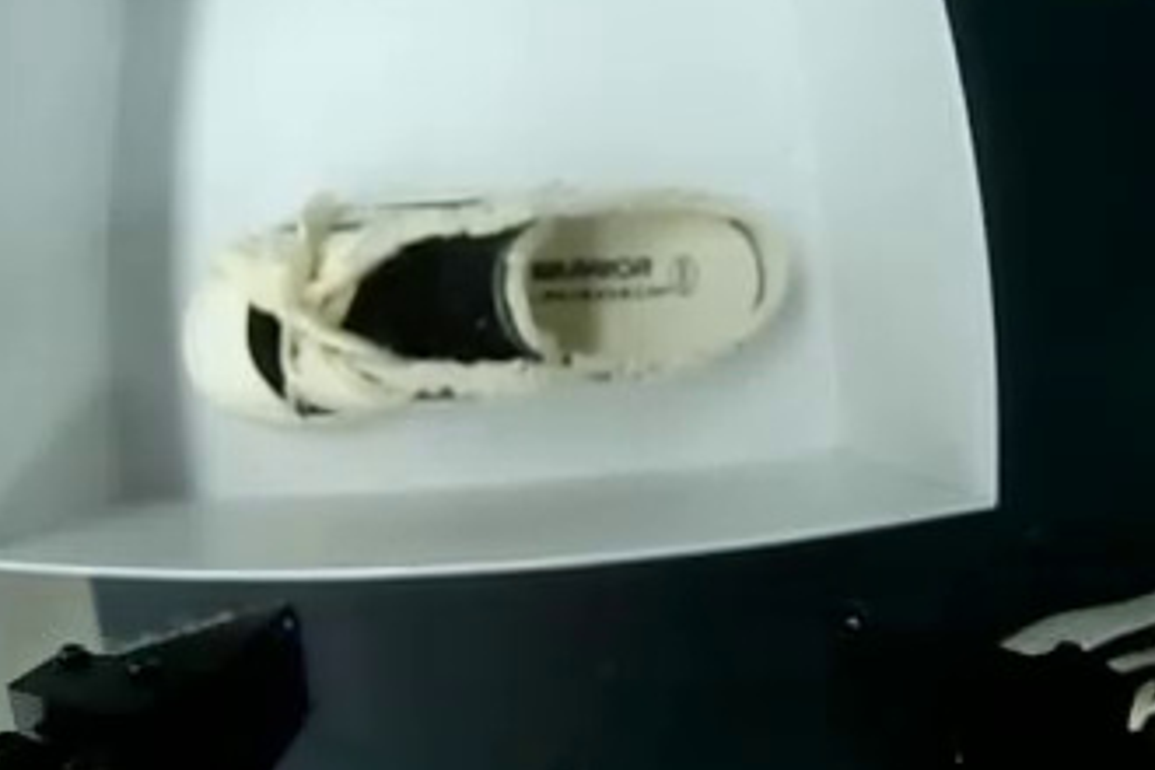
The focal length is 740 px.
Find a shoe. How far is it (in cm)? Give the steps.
Location: (355, 309)
Endpoints: (473, 201), (495, 396)
Apparent span = √((495 − 473)² + (396 − 201)²) = 196 px
Actual span ≈ 6.8 cm
Distance = focal length × actual span ÷ apparent span = 740 × 6.8 ÷ 196 = 25.7 cm
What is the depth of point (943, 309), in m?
0.231
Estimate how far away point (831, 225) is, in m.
0.334
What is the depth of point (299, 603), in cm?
34.2
